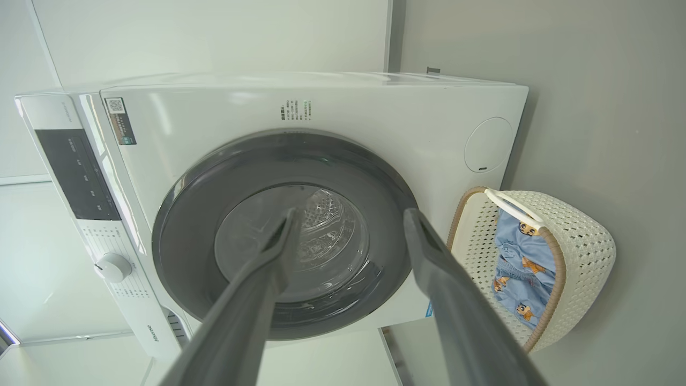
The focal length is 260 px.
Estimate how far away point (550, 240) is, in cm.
31.8
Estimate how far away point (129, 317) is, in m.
0.501
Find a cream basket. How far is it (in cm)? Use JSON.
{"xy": [580, 242], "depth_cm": 32.9}
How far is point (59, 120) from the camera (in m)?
0.323
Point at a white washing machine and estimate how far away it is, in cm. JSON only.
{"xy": [184, 154], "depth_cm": 37.3}
